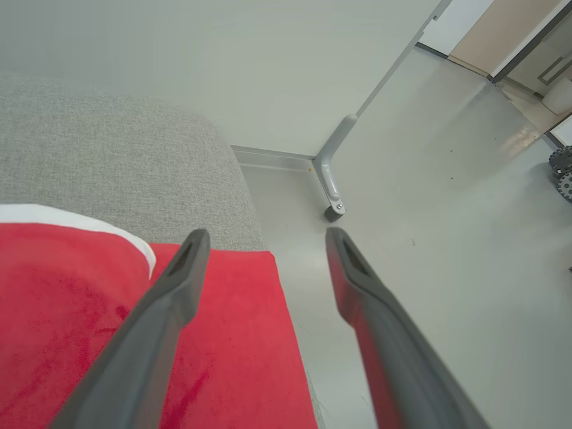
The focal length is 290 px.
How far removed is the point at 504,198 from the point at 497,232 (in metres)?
0.405

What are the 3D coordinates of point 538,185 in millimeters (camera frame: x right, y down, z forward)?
(1761, -207, 2191)

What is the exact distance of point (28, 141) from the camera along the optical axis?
0.669ft

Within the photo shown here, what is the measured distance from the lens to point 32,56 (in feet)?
1.494

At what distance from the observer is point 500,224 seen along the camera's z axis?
62.95 inches

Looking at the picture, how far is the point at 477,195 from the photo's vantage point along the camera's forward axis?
168.3cm

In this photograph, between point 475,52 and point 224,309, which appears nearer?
point 224,309

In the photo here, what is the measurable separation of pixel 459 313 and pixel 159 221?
1.166 m

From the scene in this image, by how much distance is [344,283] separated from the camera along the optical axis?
0.087m

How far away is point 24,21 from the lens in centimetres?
41.5

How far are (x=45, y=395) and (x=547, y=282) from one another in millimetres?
1920

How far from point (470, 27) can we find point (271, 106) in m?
3.316

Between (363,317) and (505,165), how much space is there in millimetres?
2557

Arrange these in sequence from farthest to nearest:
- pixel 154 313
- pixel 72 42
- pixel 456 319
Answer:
1. pixel 456 319
2. pixel 72 42
3. pixel 154 313

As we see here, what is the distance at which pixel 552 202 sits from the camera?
2.109 meters

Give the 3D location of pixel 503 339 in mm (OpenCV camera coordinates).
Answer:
(775, 447, 1113)

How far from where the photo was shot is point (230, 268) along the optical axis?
0.716 feet

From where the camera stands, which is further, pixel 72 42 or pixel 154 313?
pixel 72 42

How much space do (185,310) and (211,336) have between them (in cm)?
10.9

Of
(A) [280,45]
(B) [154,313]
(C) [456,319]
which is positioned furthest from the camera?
(C) [456,319]

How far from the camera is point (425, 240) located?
124.6cm

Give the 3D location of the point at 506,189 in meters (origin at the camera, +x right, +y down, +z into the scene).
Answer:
(1.326, -0.153, 1.890)

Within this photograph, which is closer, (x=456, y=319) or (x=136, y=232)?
(x=136, y=232)
